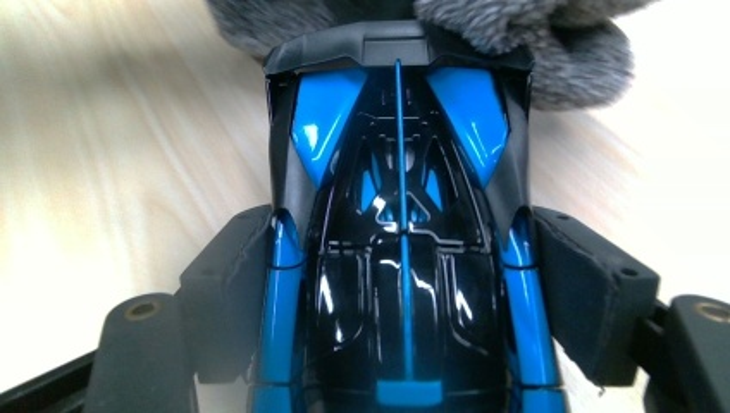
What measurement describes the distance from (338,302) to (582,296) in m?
0.046

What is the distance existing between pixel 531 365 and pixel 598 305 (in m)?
0.017

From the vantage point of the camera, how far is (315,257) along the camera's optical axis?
80mm

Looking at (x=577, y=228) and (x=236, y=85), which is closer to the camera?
(x=577, y=228)

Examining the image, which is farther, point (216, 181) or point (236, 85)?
point (236, 85)

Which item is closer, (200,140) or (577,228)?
(577,228)

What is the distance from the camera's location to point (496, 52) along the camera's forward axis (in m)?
0.087

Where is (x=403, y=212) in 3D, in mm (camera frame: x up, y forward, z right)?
(-1, 80, 8)

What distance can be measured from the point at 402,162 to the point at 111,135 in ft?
0.449

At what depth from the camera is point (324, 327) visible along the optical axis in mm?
76

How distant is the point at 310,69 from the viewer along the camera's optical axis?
9.0cm

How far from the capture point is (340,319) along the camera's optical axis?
0.076 m

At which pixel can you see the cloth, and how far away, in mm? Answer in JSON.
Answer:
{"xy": [536, 35], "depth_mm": 88}

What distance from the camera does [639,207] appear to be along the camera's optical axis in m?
0.130

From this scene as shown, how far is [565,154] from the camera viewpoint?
14.3 centimetres

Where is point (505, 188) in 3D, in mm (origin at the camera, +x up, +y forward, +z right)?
(4, 80, 30)

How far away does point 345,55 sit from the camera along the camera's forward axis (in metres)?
0.087

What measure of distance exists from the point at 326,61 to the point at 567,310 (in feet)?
0.244
